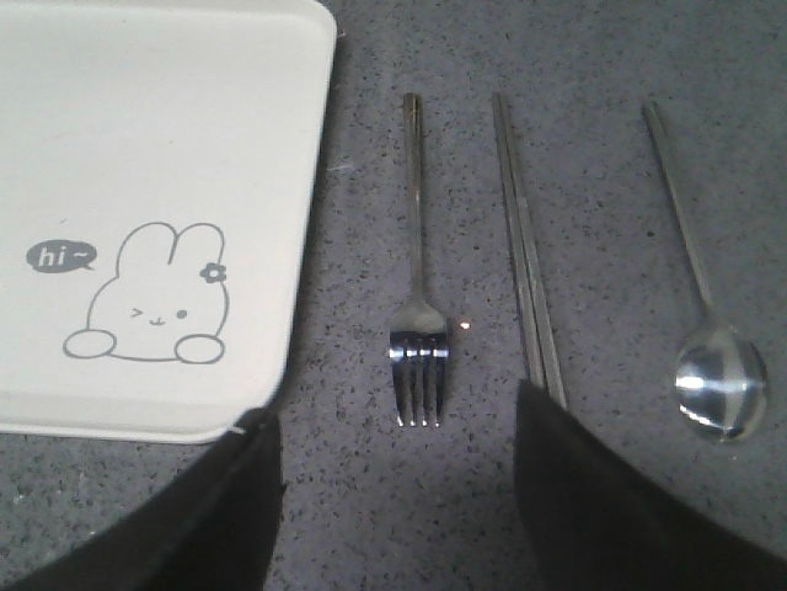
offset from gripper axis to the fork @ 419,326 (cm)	right: 0.9 and down: 3.8
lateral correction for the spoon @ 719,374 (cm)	right: 13.2
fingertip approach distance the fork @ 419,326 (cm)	13.6
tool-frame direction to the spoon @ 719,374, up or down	down
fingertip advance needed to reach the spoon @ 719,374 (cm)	12.5
